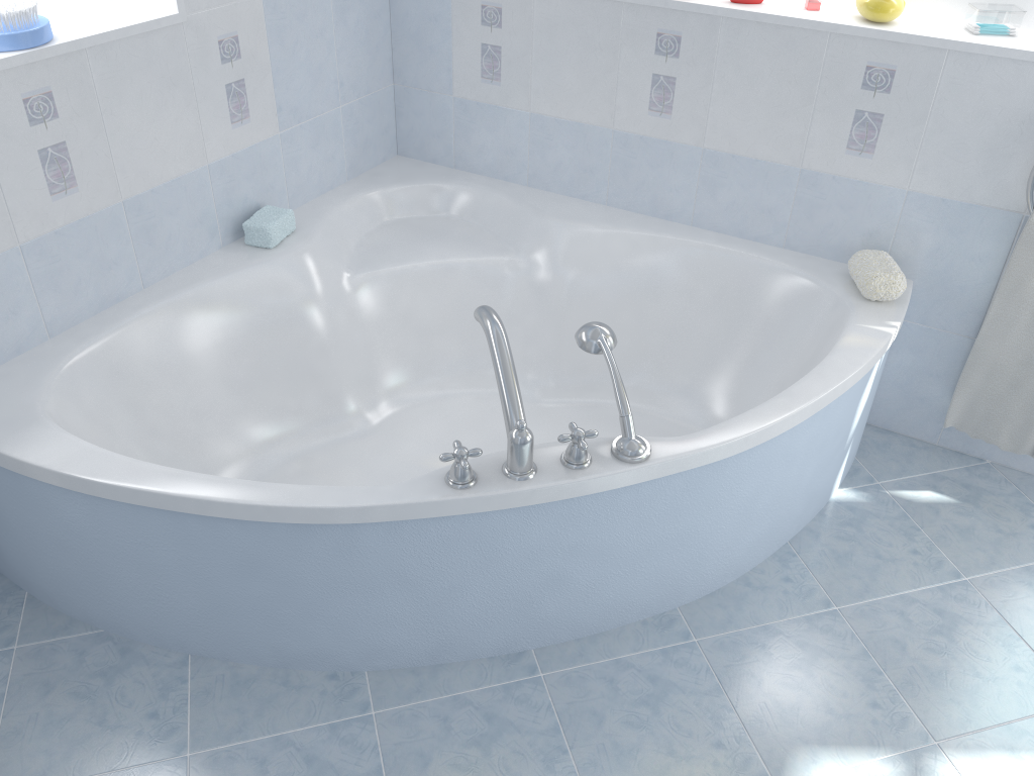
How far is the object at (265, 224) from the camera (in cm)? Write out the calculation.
Endpoints: (242, 226), (295, 226)
Real span: about 13.7 cm
Span in the image = 295 - 242 = 53 px
Focal length: about 900 px
Distance = focal length * real span / span in the image = 900 * 13.7 / 53 = 232.6 cm
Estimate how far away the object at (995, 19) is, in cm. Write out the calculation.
Endpoints: (967, 18), (1022, 20)
Real span: about 11.9 cm
Span in the image = sqrt((1022 - 967)^2 + (20 - 18)^2) = 55 px
Distance = focal length * real span / span in the image = 900 * 11.9 / 55 = 194.7 cm
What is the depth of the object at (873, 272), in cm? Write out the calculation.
Endpoints: (850, 275), (904, 275)
Real span: about 13.1 cm
Span in the image = 904 - 850 = 54 px
Distance = focal length * real span / span in the image = 900 * 13.1 / 54 = 218.3 cm
